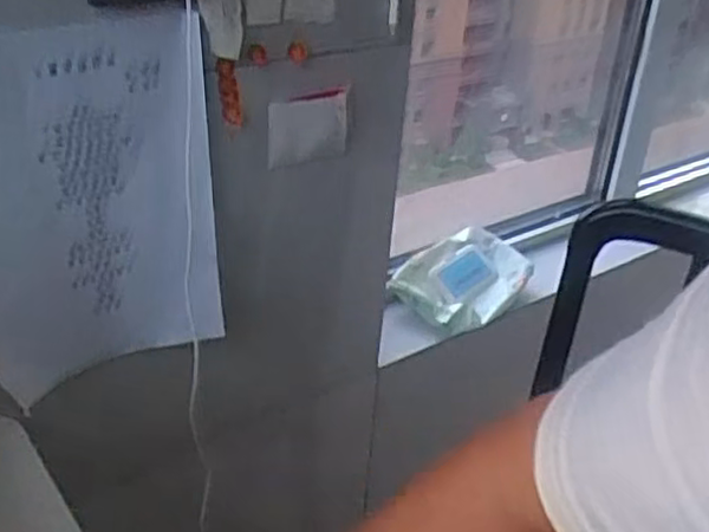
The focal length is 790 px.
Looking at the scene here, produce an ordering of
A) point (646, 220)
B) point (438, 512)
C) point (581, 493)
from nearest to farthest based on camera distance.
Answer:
1. point (581, 493)
2. point (438, 512)
3. point (646, 220)

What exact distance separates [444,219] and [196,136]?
618 millimetres

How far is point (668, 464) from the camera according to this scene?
0.819ft

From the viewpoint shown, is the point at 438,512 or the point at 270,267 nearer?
the point at 438,512

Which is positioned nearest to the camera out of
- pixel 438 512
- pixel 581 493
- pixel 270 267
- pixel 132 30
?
pixel 581 493

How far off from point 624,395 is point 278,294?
599 millimetres

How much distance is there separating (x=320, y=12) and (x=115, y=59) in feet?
0.621

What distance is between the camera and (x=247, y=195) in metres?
0.745

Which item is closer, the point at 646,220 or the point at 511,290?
the point at 646,220

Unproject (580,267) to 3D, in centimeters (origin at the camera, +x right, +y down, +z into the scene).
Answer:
(22.0, 0.1, 77.9)

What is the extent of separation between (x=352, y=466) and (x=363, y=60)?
49.4 centimetres

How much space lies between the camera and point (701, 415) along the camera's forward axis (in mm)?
231

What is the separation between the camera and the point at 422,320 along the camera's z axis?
1033 millimetres

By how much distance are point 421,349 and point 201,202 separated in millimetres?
409

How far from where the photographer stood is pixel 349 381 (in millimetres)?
948

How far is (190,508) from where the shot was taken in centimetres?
87.8

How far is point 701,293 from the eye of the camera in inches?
9.85

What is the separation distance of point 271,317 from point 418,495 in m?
0.512

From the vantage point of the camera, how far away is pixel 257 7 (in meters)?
0.640

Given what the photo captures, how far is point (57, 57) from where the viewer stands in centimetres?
56.5

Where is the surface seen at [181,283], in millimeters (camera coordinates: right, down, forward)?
(-157, 15, 712)

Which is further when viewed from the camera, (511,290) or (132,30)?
(511,290)

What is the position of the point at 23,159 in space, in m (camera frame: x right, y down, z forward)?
(-0.251, -0.081, 0.587)
